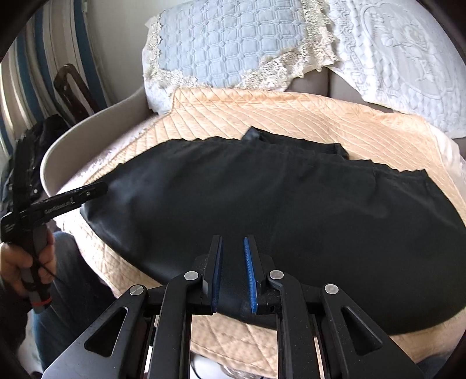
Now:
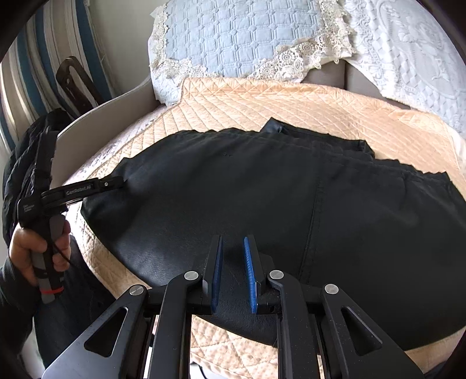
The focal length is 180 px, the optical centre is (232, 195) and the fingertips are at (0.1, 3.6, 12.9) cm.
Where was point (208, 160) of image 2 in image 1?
[193, 165]
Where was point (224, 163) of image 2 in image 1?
[208, 168]
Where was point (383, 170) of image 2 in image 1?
[354, 170]
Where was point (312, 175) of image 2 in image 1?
[282, 176]
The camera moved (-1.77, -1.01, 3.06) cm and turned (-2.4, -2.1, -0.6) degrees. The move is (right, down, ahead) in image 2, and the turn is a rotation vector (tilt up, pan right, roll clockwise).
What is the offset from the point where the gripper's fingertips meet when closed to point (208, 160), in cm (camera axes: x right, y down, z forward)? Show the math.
Match in image 1: (193, 165)
Lens distortion: small
Corrected for the turn = (193, 165) rotated by (2.4, 2.1, 0.6) degrees = (200, 157)
Parallax in x = 200 − 208 = -8 px, too small to triangulate
Estimated depth ≈ 22.7 cm
Right of the camera = (x − centre x) × depth ÷ focal length = (208 − 232) × 22.7 ÷ 180 = -3.0 cm
Down from the camera = (y − centre y) × depth ÷ focal length = (160 − 195) × 22.7 ÷ 180 = -4.4 cm
Offset = (right, down, depth) − fingertips = (-3.0, -4.4, 22.7) − (0.1, 3.6, 12.9) = (-3.1, -8.0, 9.8) cm
Between the fingers? no
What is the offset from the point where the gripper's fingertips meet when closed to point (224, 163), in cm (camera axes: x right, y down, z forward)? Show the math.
Match in image 1: (208, 168)
Lens distortion: too large to triangulate
Estimated depth ≈ 21.7 cm
Right of the camera = (x − centre x) × depth ÷ focal length = (224 − 232) × 21.7 ÷ 180 = -1.0 cm
Down from the camera = (y − centre y) × depth ÷ focal length = (163 − 195) × 21.7 ÷ 180 = -3.9 cm
Offset = (right, down, depth) − fingertips = (-1.0, -3.9, 21.7) − (0.1, 3.6, 12.9) = (-1.1, -7.5, 8.8) cm
Between the fingers? no
